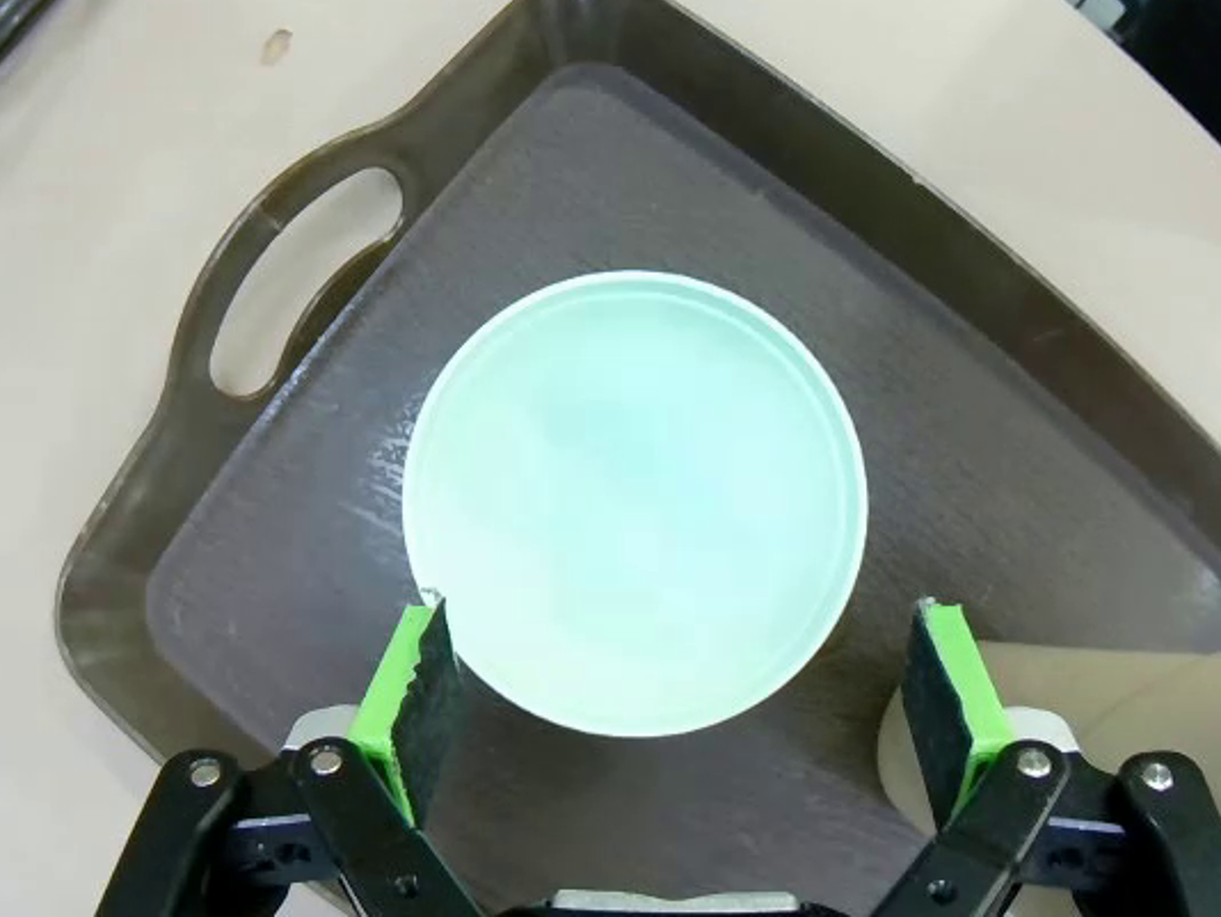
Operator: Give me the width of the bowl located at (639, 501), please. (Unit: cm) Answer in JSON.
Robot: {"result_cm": 11.3}
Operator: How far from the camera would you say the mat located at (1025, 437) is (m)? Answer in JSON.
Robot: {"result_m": 0.264}
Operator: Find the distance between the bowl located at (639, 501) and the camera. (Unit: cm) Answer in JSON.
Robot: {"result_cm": 21.5}
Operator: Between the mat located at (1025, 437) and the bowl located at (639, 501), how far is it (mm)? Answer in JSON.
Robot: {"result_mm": 138}
